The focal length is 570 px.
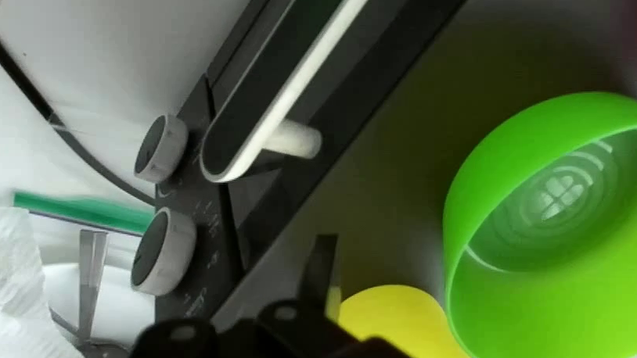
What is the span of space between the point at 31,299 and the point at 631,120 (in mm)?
457

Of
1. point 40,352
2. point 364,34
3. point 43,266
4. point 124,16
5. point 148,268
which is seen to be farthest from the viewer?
point 40,352

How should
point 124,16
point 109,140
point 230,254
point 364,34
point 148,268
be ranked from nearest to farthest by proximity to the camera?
point 364,34, point 230,254, point 148,268, point 124,16, point 109,140

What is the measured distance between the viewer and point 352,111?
0.216 meters

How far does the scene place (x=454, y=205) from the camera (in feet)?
0.700

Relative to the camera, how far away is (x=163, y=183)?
0.372 metres

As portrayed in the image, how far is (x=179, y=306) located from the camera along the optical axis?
0.282m

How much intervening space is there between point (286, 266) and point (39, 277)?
30.5cm

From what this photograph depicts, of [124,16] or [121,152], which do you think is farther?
[121,152]

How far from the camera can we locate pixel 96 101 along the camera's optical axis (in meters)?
0.420

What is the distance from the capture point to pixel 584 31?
194mm

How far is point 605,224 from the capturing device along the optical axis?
0.791ft

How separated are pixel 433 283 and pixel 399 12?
11.9cm

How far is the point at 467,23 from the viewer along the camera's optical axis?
189mm

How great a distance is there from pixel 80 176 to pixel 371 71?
30.9 centimetres

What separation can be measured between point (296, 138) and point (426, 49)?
0.058 m

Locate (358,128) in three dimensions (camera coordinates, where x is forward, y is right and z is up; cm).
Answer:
(21.1, 1.5, 1.9)

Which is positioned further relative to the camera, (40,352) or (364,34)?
(40,352)

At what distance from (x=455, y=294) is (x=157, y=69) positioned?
27.3 cm

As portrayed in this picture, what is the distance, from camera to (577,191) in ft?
0.763

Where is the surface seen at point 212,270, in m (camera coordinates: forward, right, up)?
(0.266, -0.047, -0.041)

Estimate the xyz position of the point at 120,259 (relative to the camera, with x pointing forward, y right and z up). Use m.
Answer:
(0.492, -0.160, -0.066)

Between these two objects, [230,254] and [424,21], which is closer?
[424,21]
